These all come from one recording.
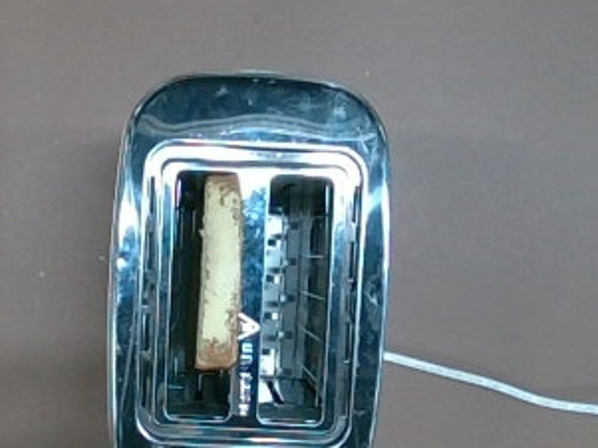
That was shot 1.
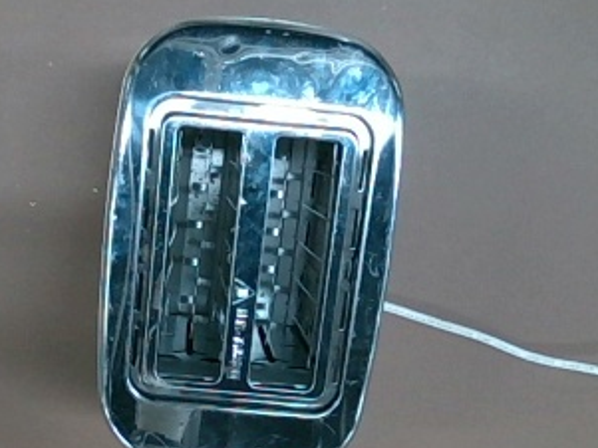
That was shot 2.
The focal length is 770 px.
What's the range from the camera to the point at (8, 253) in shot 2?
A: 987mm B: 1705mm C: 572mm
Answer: C
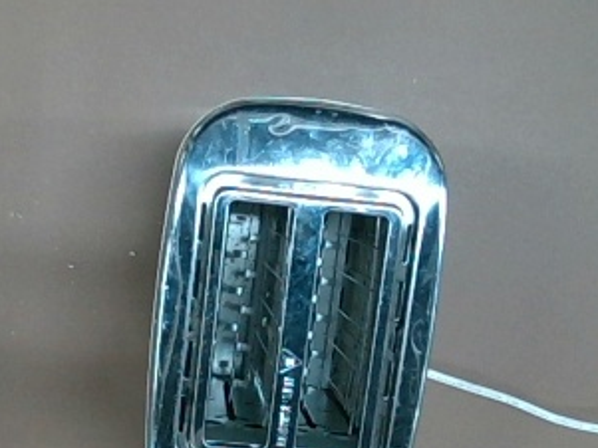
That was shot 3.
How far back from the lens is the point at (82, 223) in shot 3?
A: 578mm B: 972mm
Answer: A
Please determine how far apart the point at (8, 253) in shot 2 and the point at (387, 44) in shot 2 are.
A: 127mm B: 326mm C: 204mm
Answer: B
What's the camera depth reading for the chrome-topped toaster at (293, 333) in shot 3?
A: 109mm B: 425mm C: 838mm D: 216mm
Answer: B
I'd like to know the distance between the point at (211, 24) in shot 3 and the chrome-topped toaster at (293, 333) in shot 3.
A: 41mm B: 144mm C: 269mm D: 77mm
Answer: C
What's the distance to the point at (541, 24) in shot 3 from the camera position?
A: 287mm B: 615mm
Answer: B
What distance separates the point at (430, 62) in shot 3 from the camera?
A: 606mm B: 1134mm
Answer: A
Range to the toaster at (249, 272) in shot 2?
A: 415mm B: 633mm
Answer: A
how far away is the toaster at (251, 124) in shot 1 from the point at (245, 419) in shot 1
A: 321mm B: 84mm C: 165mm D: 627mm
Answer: C
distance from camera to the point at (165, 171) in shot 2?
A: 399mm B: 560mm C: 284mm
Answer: A
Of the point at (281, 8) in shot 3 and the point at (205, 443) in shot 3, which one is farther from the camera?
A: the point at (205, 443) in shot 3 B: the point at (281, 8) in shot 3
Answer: B
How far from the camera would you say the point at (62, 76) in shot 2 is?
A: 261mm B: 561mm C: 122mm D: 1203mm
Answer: B
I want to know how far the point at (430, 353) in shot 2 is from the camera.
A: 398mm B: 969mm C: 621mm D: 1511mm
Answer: C
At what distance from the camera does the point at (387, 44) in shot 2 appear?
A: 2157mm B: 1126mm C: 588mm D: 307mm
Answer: C
